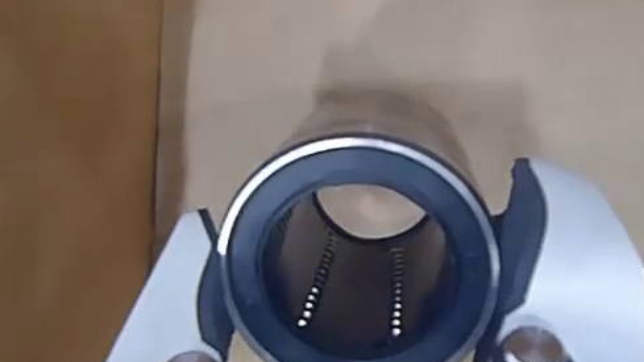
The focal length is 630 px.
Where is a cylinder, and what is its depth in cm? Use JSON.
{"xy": [323, 286], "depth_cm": 13.5}
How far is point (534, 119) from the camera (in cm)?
20.6
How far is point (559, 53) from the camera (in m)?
0.199
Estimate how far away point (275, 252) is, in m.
0.117
